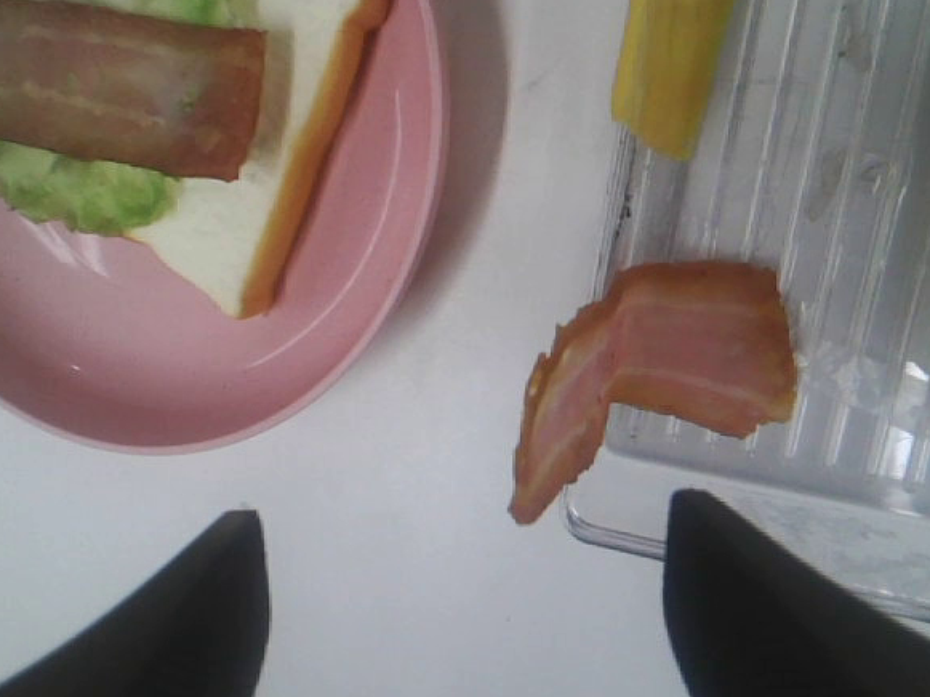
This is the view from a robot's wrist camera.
Q1. Find the depth of the orange crust @ <346, 56>. Answer in cm. Just the number.
A1. 22.6

Q2. Find the depth of the plate @ <76, 329>. Answer in cm. Just the number.
A2. 27.8

Q3. Find the depth of the bread @ <229, 234>. Answer in cm. Just the number.
A3. 23.7

